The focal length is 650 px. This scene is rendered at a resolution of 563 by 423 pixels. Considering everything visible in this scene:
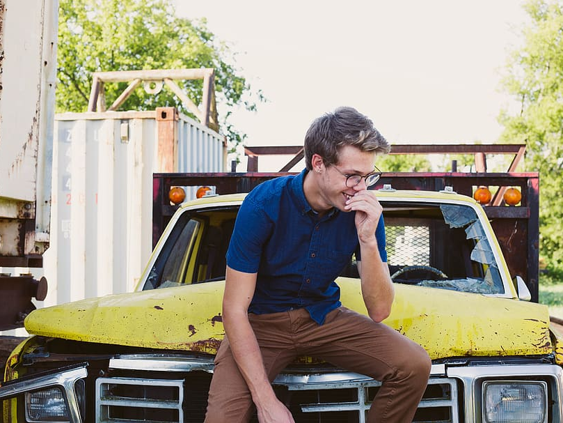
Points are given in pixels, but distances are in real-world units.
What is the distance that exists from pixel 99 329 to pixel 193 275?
1606mm

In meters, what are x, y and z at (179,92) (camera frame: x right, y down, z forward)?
(-1.67, -1.94, 10.69)

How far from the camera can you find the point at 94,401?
2.58 m

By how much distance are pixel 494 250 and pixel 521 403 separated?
1.41 metres

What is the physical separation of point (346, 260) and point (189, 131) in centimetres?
585

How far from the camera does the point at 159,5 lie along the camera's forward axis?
24464 millimetres

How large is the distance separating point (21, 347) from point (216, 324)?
860mm

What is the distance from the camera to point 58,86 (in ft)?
77.1

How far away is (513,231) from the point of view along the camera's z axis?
4.75m

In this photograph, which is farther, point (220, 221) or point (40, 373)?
point (220, 221)

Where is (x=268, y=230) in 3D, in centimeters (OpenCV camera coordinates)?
(-5, 7, 259)

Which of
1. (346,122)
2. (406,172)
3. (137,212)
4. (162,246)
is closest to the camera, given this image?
(346,122)

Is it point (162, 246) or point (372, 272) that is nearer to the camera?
point (372, 272)

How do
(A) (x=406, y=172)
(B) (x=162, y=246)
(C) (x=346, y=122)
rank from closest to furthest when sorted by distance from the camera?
(C) (x=346, y=122) → (B) (x=162, y=246) → (A) (x=406, y=172)

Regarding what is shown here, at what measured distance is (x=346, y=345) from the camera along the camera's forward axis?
255 cm

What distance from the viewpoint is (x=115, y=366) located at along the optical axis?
8.40ft

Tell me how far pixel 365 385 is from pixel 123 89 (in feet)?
72.3

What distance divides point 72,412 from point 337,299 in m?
1.15

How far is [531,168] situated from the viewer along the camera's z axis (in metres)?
28.9

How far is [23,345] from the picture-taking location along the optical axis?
277cm

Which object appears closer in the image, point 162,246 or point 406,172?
point 162,246

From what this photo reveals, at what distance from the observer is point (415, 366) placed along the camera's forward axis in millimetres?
2358

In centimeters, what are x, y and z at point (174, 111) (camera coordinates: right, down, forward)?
(-129, -121, 791)
